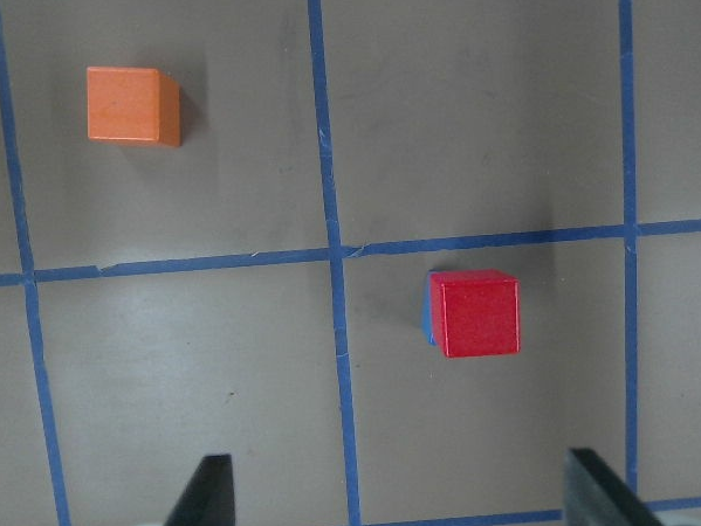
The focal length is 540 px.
How far off is pixel (185, 476) from whoever took this picture? 17.9 inches
From pixel (185, 476), how far is pixel (527, 275)? 12.9 inches
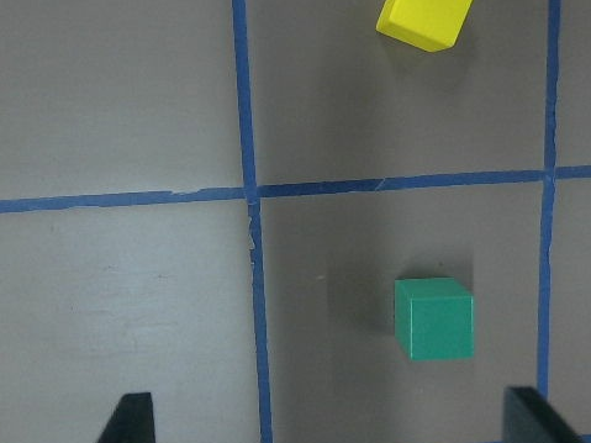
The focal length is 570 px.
How far off is pixel (396, 275) from whoever took this picture? 18.8 inches
From pixel (227, 295), how far is pixel (248, 141)? 5.0 inches
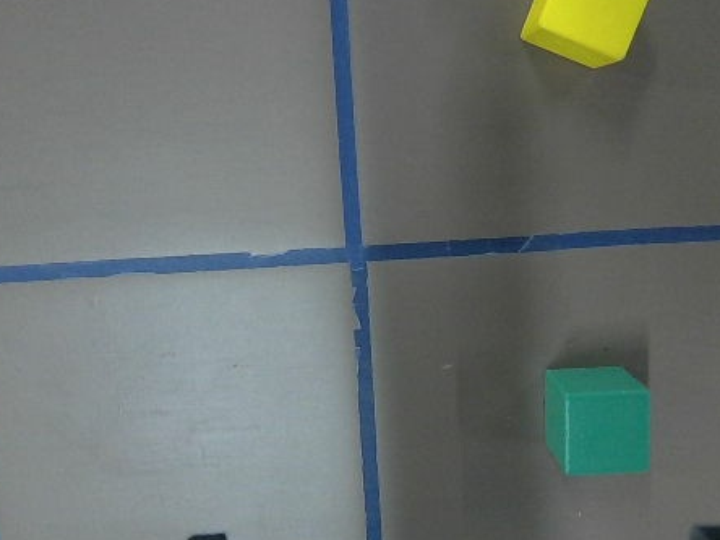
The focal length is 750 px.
How far off is pixel (477, 137) from whoever took this picture? 17.4 inches
From pixel (477, 137), how far is pixel (497, 488)? 8.8 inches
